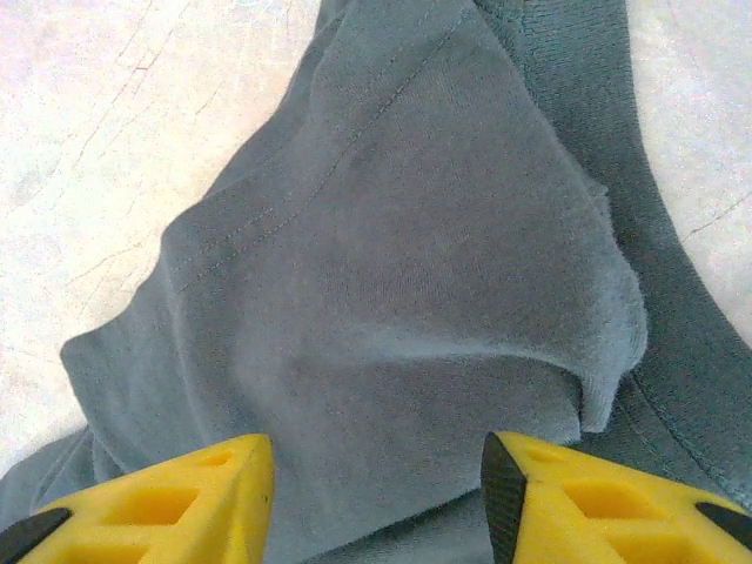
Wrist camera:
From the end effector fingertips to the t-shirt @ column 411, row 259 it is two inches.
